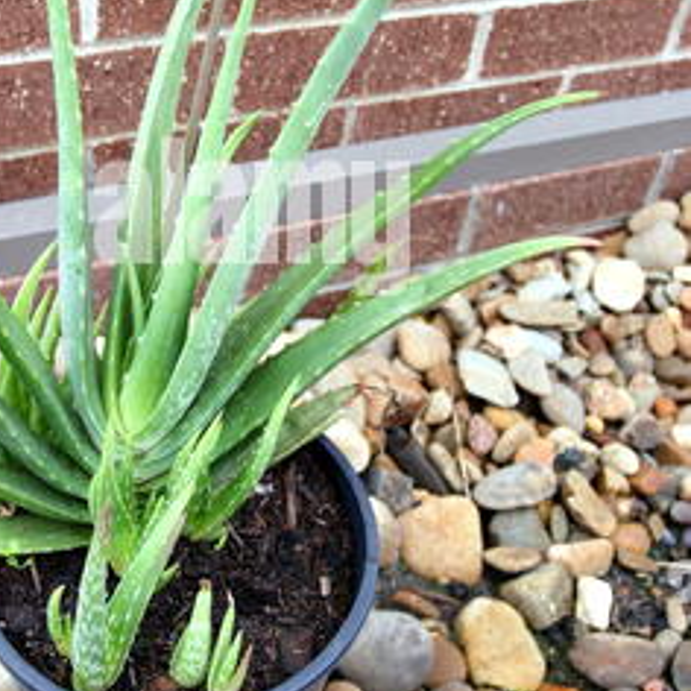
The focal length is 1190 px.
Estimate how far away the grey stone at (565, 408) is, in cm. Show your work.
Opposite edges: (552, 382), (580, 435)
Actual size: about 6.7 cm
Size in the image = sqrt((580 - 552)^2 + (435 - 382)^2) = 60 px
Depth = focal length * actual size / size in the image = 1190 * 6.7 / 60 = 132.9 cm
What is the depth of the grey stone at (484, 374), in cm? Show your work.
Opposite edges: (456, 365), (518, 394)
Actual size: about 7.8 cm
Size in the image = sqrt((518 - 456)^2 + (394 - 365)^2) = 68 px
Depth = focal length * actual size / size in the image = 1190 * 7.8 / 68 = 136.5 cm
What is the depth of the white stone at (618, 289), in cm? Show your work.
Opposite edges: (618, 257), (618, 314)
Actual size: about 7.2 cm
Size in the image = 314 - 257 = 57 px
Depth = focal length * actual size / size in the image = 1190 * 7.2 / 57 = 150.3 cm
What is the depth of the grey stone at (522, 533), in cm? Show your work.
Opposite edges: (488, 532), (548, 532)
Actual size: about 6.2 cm
Size in the image = 548 - 488 = 60 px
Depth = focal length * actual size / size in the image = 1190 * 6.2 / 60 = 123.0 cm
